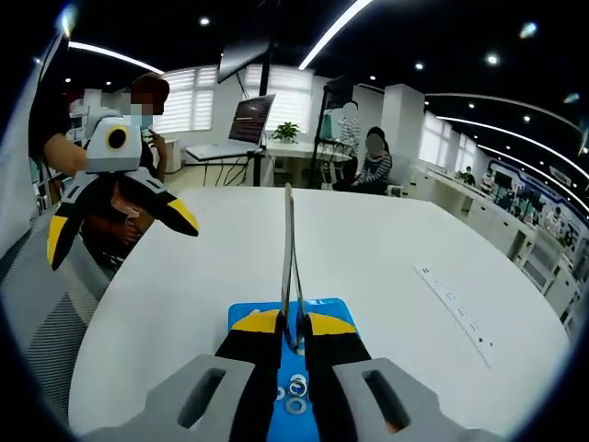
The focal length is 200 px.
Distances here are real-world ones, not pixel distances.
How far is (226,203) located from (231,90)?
4277mm

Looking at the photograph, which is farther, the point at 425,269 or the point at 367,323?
the point at 425,269

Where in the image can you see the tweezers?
[287, 250]

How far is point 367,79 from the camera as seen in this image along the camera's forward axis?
3375mm

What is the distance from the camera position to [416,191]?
2.755 m

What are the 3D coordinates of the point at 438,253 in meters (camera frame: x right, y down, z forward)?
(0.367, 0.073, 0.396)

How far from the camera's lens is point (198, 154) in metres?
0.620

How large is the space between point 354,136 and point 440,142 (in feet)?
13.752

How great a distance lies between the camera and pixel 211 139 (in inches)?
150.97

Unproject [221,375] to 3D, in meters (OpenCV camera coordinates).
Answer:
(-0.026, 0.052, 0.049)

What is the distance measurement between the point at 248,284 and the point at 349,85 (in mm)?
1759

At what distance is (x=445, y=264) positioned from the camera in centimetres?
35.5

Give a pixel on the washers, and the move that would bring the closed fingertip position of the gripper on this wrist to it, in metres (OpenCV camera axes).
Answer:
(295, 390), offset (-0.003, 0.095, 0.010)

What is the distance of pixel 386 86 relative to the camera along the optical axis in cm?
330.3

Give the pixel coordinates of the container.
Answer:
[241,314]

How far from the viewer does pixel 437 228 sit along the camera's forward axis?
0.542 meters

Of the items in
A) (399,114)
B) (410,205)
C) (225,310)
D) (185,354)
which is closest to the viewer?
(185,354)

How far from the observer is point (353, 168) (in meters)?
2.369

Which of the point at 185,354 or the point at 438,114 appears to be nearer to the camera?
the point at 185,354

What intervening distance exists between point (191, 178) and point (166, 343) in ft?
11.889
